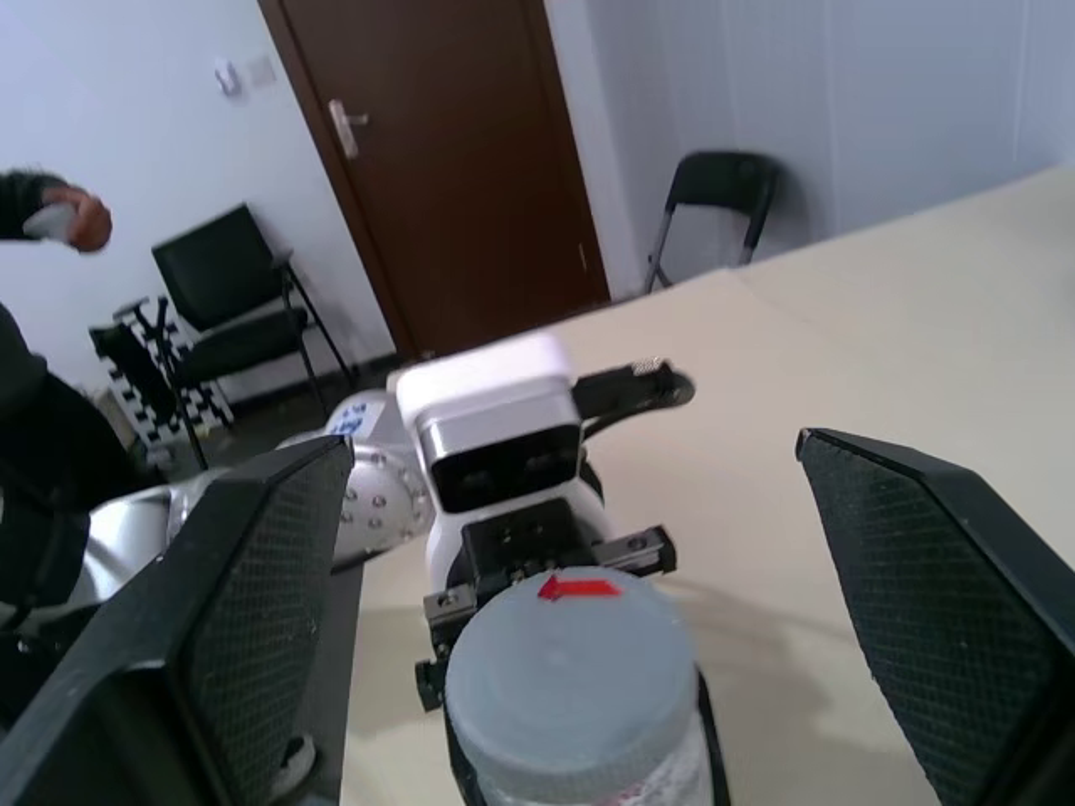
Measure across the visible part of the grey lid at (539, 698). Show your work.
Actual span ≈ 4.5 cm
Endpoints: (456, 731), (689, 640)
Span in pixels = sqrt((689 - 456)^2 + (731 - 640)^2) = 250 px
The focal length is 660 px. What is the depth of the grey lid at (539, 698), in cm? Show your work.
Distance from the camera = focal length * actual span / span in pixels = 660 * 4.5 / 250 = 11.9 cm
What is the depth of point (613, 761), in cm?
10.5
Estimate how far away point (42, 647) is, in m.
0.276
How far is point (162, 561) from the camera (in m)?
0.064
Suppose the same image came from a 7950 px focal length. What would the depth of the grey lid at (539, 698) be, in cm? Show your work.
Distance from the camera = focal length * actual span / span in pixels = 7950 * 4.5 / 250 = 143.1 cm
